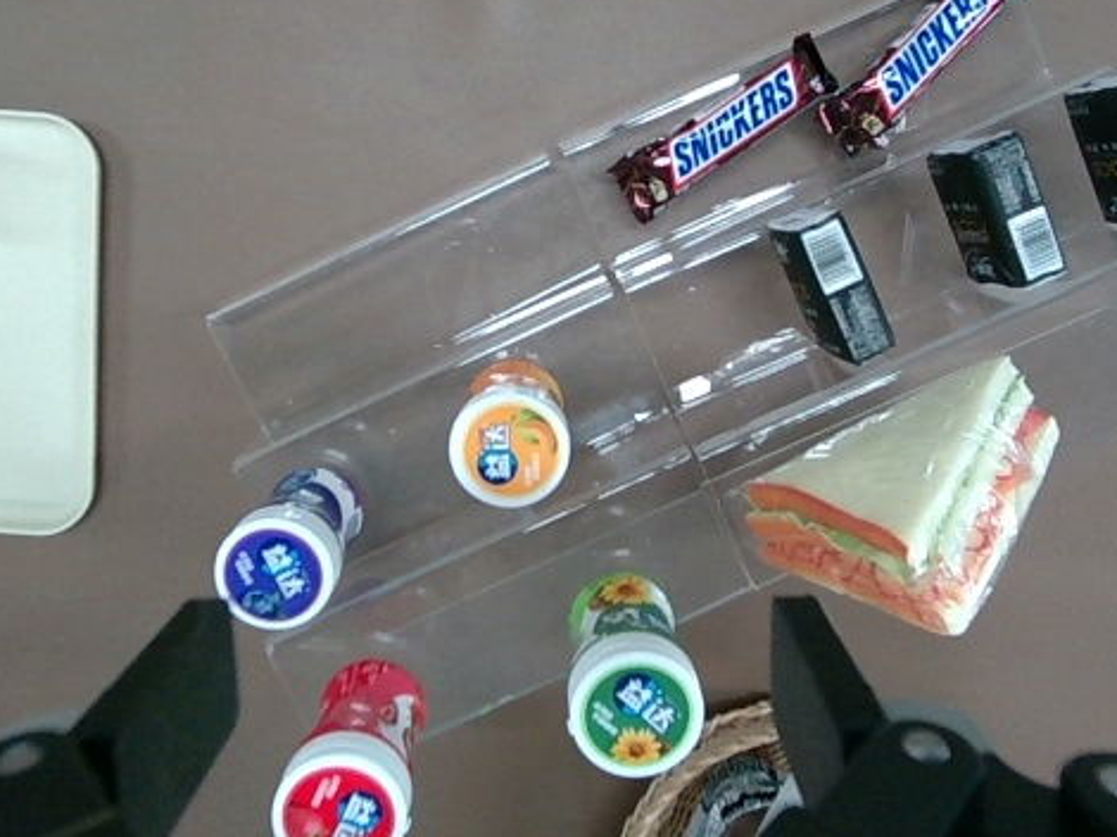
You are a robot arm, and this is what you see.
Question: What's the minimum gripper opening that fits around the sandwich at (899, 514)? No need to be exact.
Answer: It's about 13 centimeters across.

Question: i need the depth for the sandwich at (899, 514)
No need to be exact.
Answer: Maybe 35 centimeters.

